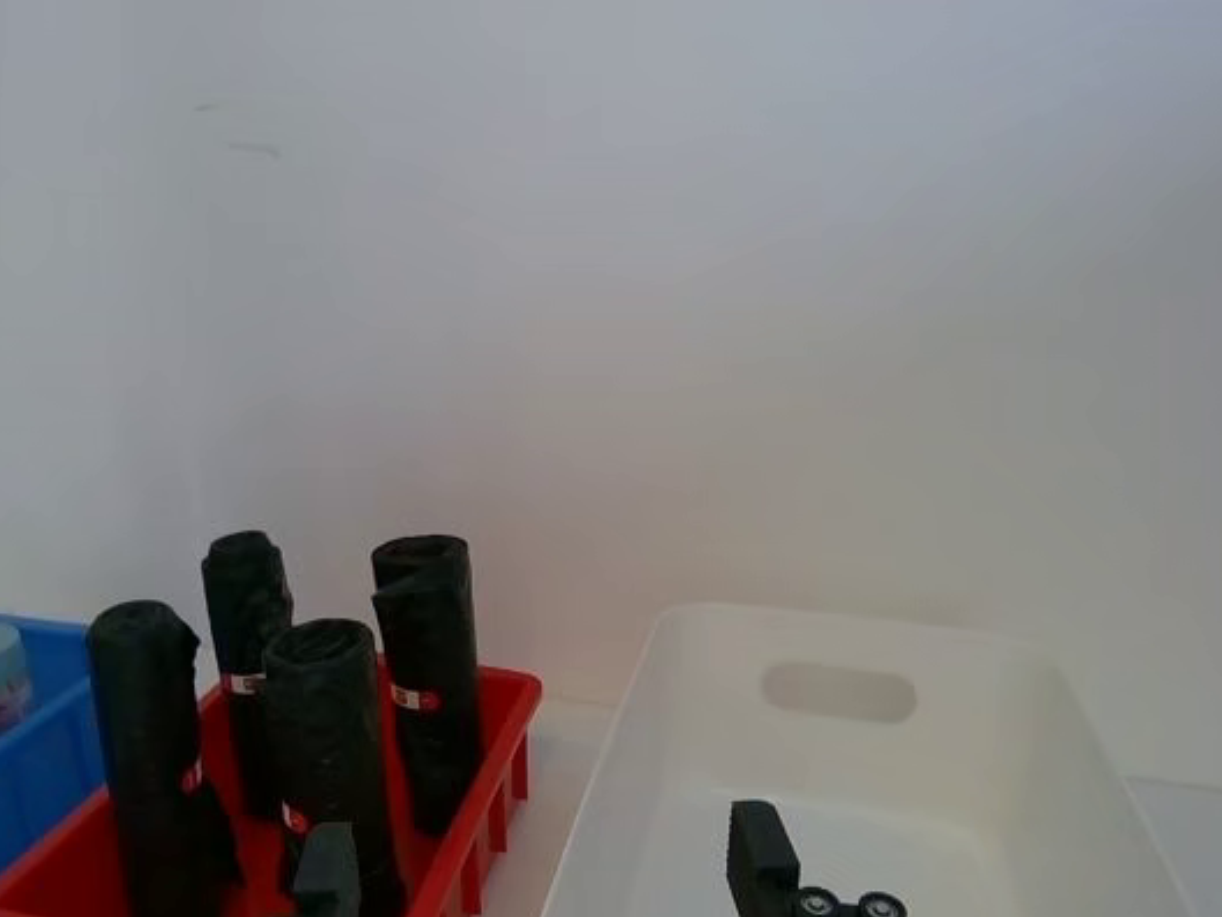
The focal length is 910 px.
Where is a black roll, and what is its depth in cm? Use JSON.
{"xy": [179, 851], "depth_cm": 39.5}
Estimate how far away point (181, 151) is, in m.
0.547
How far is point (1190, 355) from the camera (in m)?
0.444
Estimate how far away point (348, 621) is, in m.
0.368
